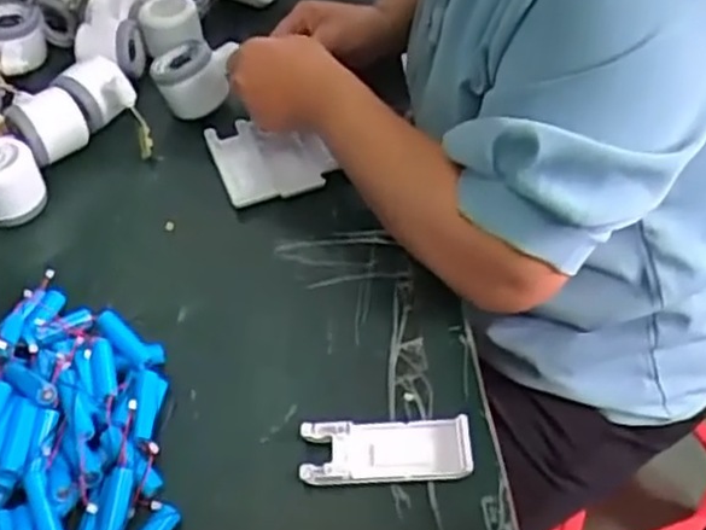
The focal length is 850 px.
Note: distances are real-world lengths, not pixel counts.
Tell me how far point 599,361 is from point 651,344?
4.4 cm

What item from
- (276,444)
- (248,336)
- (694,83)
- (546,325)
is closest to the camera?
(694,83)

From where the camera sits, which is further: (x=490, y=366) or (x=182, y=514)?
(x=490, y=366)

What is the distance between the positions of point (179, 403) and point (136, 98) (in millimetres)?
314

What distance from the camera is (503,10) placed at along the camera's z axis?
54.4 cm

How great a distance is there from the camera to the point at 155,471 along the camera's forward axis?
21.06 inches

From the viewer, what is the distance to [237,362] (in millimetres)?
602

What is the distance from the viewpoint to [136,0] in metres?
0.859

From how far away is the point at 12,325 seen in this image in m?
0.603

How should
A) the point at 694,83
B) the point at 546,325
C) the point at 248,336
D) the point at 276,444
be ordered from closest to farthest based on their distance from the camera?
the point at 694,83 → the point at 276,444 → the point at 248,336 → the point at 546,325

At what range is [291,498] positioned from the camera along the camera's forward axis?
0.531 metres

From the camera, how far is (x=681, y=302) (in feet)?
2.234

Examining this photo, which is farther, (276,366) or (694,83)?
(276,366)

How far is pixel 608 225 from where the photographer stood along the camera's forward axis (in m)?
0.542

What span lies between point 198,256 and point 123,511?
0.227 metres

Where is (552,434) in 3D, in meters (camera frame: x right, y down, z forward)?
(0.175, 0.148, 0.756)

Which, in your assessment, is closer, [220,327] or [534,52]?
[534,52]

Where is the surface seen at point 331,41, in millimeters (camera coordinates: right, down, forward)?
(-20, -203, 767)

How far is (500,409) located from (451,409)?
0.670 ft

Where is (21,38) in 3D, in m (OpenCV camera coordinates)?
(-0.338, -0.231, 0.844)

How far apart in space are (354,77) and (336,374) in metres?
0.229

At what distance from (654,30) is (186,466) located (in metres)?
0.387

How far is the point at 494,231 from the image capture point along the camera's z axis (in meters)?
0.549
